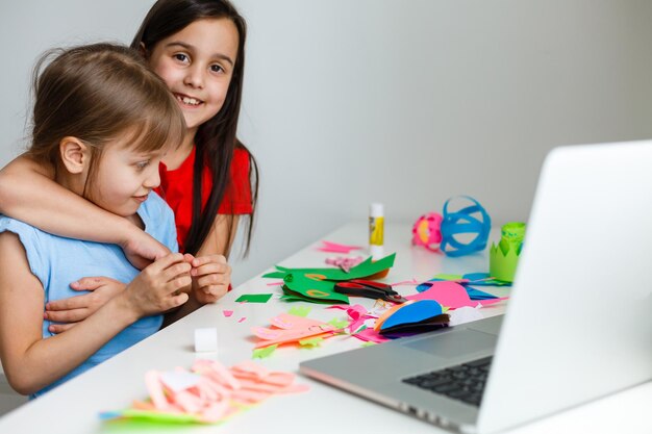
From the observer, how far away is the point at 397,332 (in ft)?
3.22

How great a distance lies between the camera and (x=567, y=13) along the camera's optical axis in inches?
79.2

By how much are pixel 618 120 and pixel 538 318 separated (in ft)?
5.04

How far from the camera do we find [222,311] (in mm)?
1122

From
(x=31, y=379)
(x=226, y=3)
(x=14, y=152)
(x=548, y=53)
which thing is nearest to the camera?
(x=31, y=379)

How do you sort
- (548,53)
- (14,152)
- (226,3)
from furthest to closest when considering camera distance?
(14,152)
(548,53)
(226,3)

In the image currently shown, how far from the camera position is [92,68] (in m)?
1.18

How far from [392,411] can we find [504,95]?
1535 millimetres

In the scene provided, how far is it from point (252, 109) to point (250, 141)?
3.7 inches

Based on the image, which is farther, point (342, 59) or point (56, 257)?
point (342, 59)

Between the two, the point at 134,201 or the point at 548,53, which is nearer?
the point at 134,201

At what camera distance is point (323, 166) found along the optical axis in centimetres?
228

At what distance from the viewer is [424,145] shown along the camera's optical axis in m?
2.18

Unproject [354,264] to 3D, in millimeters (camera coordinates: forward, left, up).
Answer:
(1483, -55, -92)

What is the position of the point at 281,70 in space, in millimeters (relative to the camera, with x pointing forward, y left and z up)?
(2268, 130, 432)

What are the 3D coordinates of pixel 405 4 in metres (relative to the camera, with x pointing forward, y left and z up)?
(2.14, -0.22, 0.59)

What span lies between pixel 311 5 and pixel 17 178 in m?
1.27

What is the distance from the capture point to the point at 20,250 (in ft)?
3.62

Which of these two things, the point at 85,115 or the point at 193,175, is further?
the point at 193,175

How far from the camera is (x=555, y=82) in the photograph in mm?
2043

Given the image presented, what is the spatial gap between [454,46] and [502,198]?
0.44 meters

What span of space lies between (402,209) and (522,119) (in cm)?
42

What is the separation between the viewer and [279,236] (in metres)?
2.37
